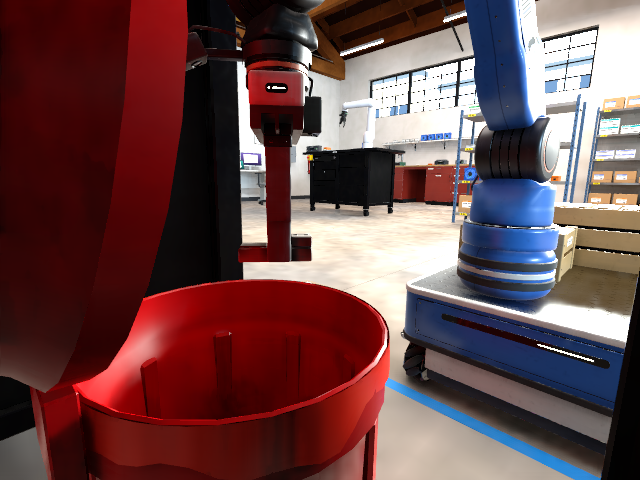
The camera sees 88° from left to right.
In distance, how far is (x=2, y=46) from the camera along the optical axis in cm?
11.1

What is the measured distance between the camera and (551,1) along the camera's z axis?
6320 millimetres

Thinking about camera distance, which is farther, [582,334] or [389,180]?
[389,180]

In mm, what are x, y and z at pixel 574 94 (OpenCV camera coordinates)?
(4759, -2721, 6245)

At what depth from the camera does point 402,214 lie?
541.2 cm

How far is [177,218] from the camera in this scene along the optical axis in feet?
2.099

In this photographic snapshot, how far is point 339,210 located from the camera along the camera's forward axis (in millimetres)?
6000

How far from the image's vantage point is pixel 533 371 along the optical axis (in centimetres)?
66.4

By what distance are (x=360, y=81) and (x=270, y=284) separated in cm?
1015.5

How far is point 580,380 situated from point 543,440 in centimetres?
18.3

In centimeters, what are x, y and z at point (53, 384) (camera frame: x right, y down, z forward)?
(-14.0, 7.6, 17.6)

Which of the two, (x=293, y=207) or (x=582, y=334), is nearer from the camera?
(x=582, y=334)

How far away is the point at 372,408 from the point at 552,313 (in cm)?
56.8

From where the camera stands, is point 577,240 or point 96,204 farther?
point 577,240

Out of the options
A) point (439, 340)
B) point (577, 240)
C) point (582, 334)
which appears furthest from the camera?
point (577, 240)

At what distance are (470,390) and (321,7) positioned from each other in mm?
7308

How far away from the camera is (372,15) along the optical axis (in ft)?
26.619

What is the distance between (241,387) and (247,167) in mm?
8006

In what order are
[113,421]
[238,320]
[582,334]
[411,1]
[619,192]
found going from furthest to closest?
[411,1], [619,192], [582,334], [238,320], [113,421]

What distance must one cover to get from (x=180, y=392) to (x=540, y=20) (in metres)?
8.710

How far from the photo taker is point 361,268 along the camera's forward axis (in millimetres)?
2047

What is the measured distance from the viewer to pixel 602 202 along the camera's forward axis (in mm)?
5821

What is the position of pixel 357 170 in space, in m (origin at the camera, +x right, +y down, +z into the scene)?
(0.570, -1.057, 5.081)
